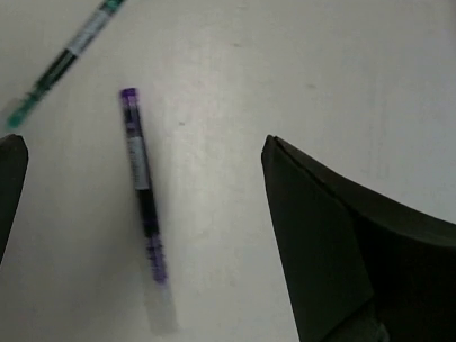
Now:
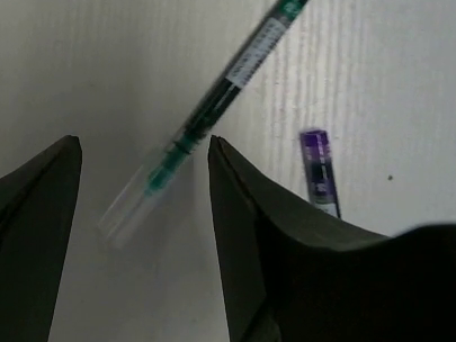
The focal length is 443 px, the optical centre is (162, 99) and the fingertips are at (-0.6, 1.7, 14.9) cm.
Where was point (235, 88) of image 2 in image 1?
[73, 56]
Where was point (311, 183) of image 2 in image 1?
[124, 123]
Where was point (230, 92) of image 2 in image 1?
[70, 59]
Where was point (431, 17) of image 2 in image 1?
[206, 17]
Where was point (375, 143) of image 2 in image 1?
[170, 98]
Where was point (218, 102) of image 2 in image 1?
[61, 66]
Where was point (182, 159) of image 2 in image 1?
[35, 105]
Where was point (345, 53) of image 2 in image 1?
[149, 37]
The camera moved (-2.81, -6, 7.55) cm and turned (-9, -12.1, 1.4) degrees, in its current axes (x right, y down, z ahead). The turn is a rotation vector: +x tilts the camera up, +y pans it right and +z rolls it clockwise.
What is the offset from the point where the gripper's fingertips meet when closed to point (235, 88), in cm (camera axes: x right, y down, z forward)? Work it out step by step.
Same point in image 1: (73, 56)
Lens distortion: small
Corrected for the turn = (73, 56) rotated by (9, 12.1, -1.4) degrees = (165, -13)
Disparity in y = -13 - 88 = -101 px
Pixels from centre = -13 - 99 = -112 px
Depth = (focal length * move down - pixels from centre * move ahead) / disparity = (443 * (-6) - (-112) * 7.55) / (-101) = (-2658 - (-845.6)) / (-101) = -1812.4 / (-101) = 17.9 cm
Right of the camera = (x - centre x) * depth / focal length = (235 - 162) * 17.9 / 443 = 2.9 cm
Down from the camera = (y - centre y) * depth / focal length = (88 - 99) * 17.9 / 443 = -0.4 cm
From the fingertips = (right, down, depth) - fingertips = (2.9, -0.4, 17.9) - (-0.6, 1.7, 14.9) = (3.5, -2.1, 3.0) cm
Would the fingertips close on that exact spot? no
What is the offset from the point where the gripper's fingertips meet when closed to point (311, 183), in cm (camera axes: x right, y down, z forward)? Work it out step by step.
Same point in image 1: (124, 123)
Lens distortion: small
Corrected for the turn = (124, 123) rotated by (9, 12.1, -1.4) degrees = (218, 53)
Disparity in y = 53 - 183 = -130 px
Pixels from centre = 53 - 99 = -46 px
Depth = (focal length * move down - pixels from centre * move ahead) / disparity = (443 * (-6) - (-46) * 7.55) / (-130) = (-2658 - (-347.3)) / (-130) = -2310.7 / (-130) = 17.8 cm
Right of the camera = (x - centre x) * depth / focal length = (311 - 162) * 17.8 / 443 = 6.0 cm
Down from the camera = (y - centre y) * depth / focal length = (183 - 99) * 17.8 / 443 = 3.4 cm
From the fingertips = (right, down, depth) - fingertips = (6.0, 3.4, 17.8) - (-0.6, 1.7, 14.9) = (6.6, 1.7, 2.9) cm
Would the fingertips close on that exact spot? no
